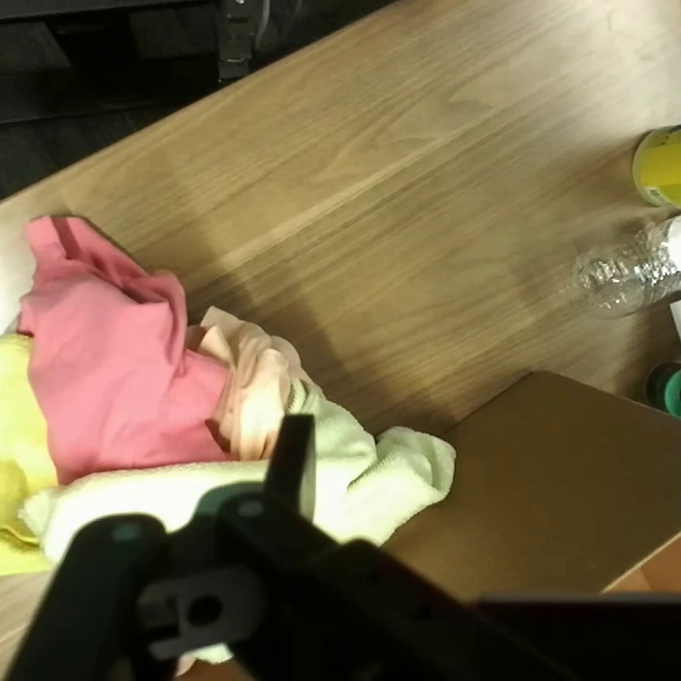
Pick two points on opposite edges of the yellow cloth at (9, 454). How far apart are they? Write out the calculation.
True size ≈ 16.1 cm
Opposite edges: (2, 575), (17, 334)
Size in pixels = √((17 - 2)² + (575 - 334)²) = 241 px
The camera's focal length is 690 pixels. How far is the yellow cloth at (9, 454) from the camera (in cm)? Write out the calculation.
Depth = focal length × true size / size in pixels = 690 × 16.1 / 241 = 46.1 cm
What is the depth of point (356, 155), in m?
0.551
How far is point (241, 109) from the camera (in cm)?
52.5
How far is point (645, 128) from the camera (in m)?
0.606
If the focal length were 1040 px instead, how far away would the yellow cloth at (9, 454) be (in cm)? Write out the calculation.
Depth = focal length × true size / size in pixels = 1040 × 16.1 / 241 = 69.5 cm
